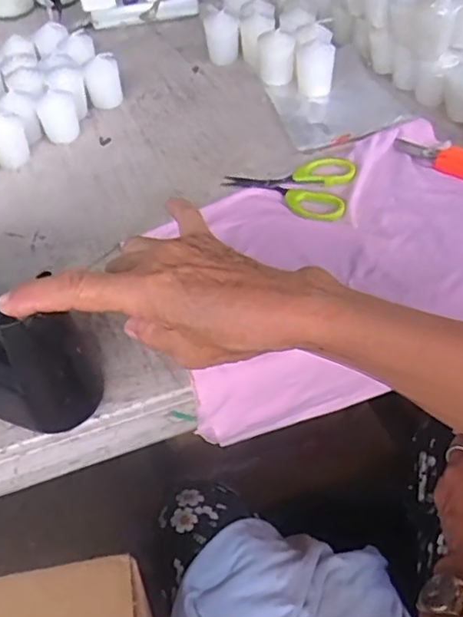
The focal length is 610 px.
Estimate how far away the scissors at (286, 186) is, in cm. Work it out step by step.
Edges: (223, 179), (354, 179)
Physical size across the line of sight ~ 11.4 cm
Apparent size = 354 - 223 = 131 px
Distance = focal length * physical size / apparent size = 610 * 11.4 / 131 = 53.1 cm
